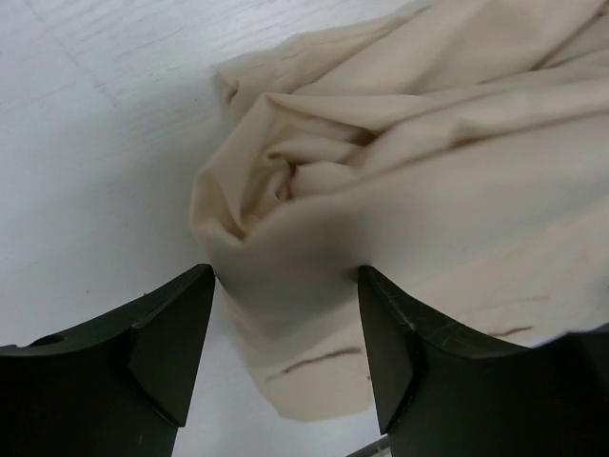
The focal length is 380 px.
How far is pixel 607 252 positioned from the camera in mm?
262

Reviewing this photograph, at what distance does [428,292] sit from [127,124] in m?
0.191

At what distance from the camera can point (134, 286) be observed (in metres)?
0.221

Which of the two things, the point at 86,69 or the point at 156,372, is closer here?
the point at 156,372

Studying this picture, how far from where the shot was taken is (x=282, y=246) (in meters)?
0.152

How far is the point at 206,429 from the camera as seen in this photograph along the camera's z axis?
0.986ft

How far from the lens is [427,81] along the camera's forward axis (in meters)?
0.177

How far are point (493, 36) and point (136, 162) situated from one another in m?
0.182

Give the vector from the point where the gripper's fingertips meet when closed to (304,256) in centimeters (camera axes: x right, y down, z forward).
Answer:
(0.9, -0.7, 0.7)

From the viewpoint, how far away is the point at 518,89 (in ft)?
0.552

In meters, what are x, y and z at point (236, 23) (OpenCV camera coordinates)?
(-0.028, -0.096, 0.171)

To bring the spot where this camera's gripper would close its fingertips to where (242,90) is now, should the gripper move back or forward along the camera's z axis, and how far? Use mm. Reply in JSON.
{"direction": "forward", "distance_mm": 22}

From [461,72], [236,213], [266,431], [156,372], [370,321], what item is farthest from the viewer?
[266,431]

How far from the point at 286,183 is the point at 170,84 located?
74mm

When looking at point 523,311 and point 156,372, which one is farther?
point 523,311

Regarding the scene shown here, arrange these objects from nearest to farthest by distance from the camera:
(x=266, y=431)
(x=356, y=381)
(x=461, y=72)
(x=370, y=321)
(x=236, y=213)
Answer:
(x=370, y=321) → (x=236, y=213) → (x=461, y=72) → (x=356, y=381) → (x=266, y=431)

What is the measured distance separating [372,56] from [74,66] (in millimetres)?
131

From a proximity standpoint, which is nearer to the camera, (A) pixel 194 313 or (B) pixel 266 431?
(A) pixel 194 313

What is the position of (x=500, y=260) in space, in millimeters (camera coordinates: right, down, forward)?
(128, 18, 235)

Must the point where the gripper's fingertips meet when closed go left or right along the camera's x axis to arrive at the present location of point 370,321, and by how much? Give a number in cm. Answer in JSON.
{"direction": "right", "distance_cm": 3.0}

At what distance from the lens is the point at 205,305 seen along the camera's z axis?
140 mm

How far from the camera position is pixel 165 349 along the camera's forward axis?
0.326ft

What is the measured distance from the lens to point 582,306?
29.2 cm

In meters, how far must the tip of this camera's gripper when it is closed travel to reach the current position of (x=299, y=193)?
0.035

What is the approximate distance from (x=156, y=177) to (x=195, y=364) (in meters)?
0.106

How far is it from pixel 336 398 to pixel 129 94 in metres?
0.236

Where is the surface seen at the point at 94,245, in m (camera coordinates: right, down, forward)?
(-0.110, 0.007, 0.202)
